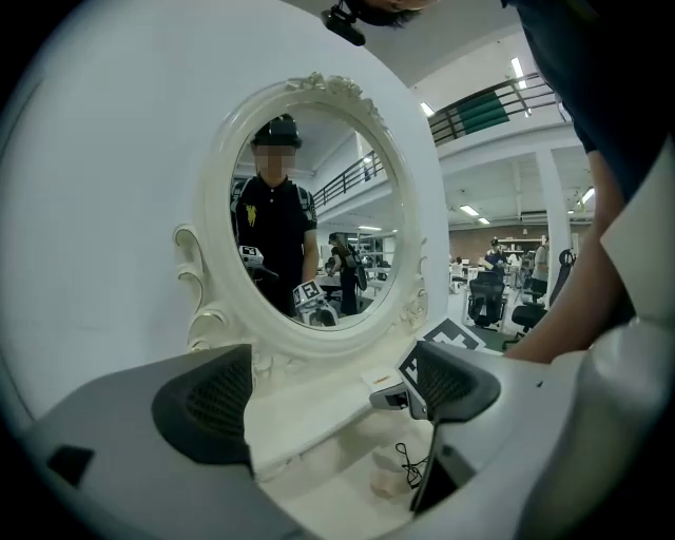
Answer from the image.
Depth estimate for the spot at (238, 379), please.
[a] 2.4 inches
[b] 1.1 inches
a
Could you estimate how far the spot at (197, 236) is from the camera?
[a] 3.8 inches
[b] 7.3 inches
b
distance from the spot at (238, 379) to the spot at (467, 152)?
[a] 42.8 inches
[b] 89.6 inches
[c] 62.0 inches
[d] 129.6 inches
d
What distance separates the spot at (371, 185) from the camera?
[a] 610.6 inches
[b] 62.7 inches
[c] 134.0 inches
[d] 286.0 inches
c
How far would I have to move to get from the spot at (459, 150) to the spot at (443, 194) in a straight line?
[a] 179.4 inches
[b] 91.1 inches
b
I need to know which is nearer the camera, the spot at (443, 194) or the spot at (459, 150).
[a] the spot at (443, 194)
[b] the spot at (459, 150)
a
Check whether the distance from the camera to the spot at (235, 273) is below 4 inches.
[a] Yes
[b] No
b
